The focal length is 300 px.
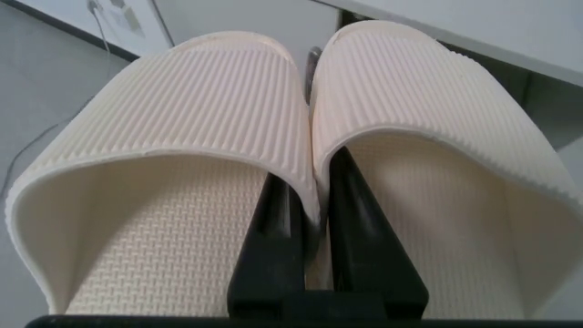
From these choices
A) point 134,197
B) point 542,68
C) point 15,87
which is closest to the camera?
point 134,197

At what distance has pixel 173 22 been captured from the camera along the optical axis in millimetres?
456

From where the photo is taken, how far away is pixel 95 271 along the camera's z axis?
4.59 inches

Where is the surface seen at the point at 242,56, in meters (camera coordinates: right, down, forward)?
(-0.024, -0.054, 0.152)

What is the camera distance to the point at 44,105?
1313mm

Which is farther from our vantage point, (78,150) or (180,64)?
(180,64)

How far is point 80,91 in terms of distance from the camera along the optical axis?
1.330 meters

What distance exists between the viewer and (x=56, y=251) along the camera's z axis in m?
0.110

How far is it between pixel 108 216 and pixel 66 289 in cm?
3.0

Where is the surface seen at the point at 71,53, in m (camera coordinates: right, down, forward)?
(-1.043, -0.523, 1.417)

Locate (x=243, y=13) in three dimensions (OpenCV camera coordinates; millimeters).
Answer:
(-58, -188, 374)

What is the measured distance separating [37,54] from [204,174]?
1.820m

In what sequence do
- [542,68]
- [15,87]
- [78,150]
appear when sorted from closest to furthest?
[78,150]
[542,68]
[15,87]

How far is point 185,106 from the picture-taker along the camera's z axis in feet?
0.357

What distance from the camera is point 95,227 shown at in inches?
4.92

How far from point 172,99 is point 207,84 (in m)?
0.017

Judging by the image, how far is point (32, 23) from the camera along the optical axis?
150.3cm

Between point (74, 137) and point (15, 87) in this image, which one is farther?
point (15, 87)

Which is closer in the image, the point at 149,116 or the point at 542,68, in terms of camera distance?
the point at 149,116

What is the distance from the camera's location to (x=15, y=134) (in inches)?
49.82

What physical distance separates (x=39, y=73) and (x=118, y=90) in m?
1.710

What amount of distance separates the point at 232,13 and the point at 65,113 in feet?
4.203

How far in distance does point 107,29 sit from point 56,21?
16.58 inches
